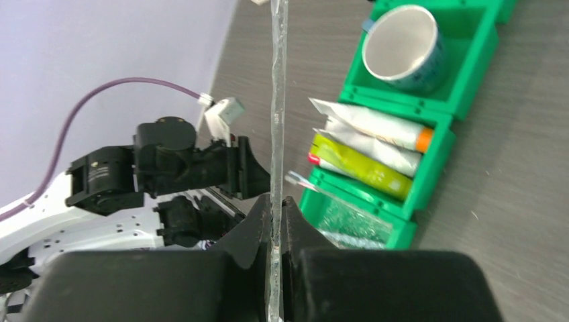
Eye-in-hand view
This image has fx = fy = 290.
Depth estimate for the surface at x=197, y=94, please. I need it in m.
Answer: 0.815 m.
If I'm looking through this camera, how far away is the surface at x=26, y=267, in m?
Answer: 0.432 m.
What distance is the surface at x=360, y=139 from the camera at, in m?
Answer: 0.375 m.
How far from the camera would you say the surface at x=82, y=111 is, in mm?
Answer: 664 mm.
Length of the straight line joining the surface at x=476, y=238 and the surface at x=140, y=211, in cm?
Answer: 51.1 cm.
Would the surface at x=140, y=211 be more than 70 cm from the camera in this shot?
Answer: No.
